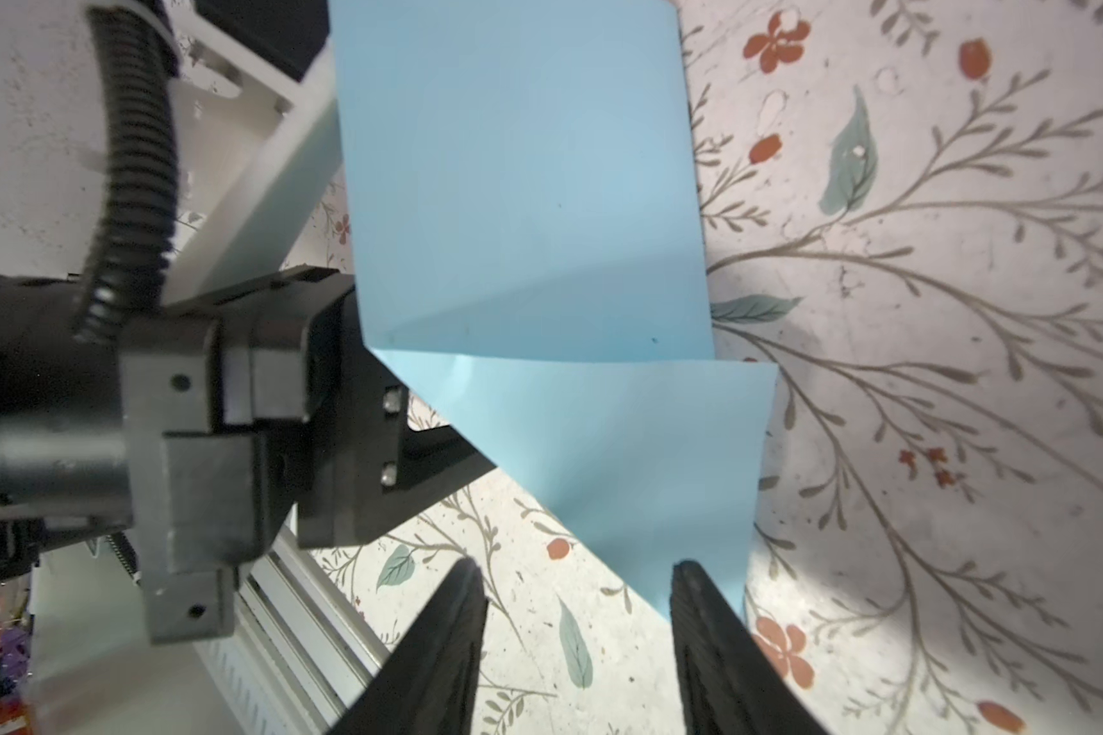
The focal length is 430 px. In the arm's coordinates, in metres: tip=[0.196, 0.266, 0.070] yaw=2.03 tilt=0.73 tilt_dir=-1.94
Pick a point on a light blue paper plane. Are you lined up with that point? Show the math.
Light blue paper plane: at (515, 100)
Where the gripper would land if lowered straight down: (608, 557)
Error right in the picture ≈ -0.020 m
Error up in the picture ≈ 0.110 m
Picture right, in the arm's axes = (cos(yaw), sin(yaw)) = (cos(2.03), sin(2.03)) = (-0.443, 0.896)
Picture up, in the arm's axes = (-sin(yaw), cos(yaw)) = (-0.896, -0.443)
Move = error right · picture right + error up · picture up = -0.020 · (-0.443, 0.896) + 0.110 · (-0.896, -0.443) = (-0.090, -0.067) m
Goal = tip + move = (0.196, 0.266) + (-0.090, -0.067) = (0.106, 0.199) m
Distance to move = √((-0.090)² + (-0.067)²) = 0.112 m
Lined up (within 0.02 m)? 0.112 ≥ 0.02, so no
